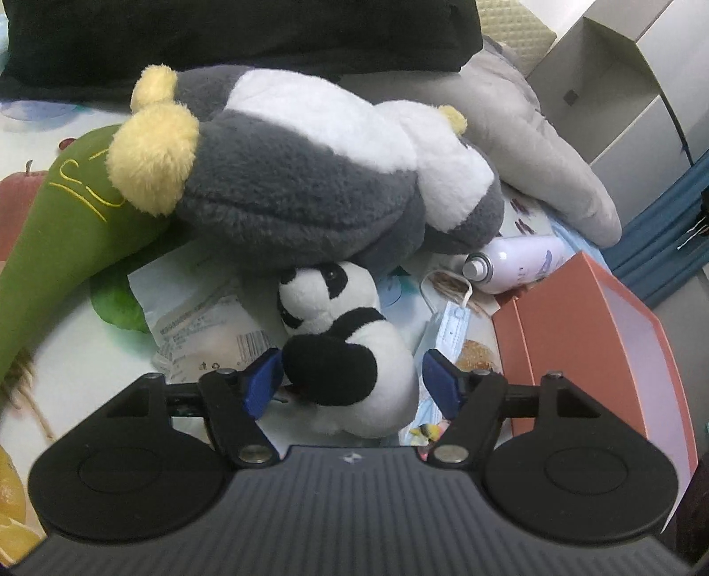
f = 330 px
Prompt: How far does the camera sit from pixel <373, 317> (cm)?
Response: 17.0

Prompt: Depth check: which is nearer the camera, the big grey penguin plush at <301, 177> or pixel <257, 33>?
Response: big grey penguin plush at <301, 177>

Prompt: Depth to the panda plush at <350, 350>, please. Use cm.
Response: 13.2

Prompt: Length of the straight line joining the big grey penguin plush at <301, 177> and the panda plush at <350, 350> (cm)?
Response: 7.8

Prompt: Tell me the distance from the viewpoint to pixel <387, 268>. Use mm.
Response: 238

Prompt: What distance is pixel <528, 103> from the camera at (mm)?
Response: 894

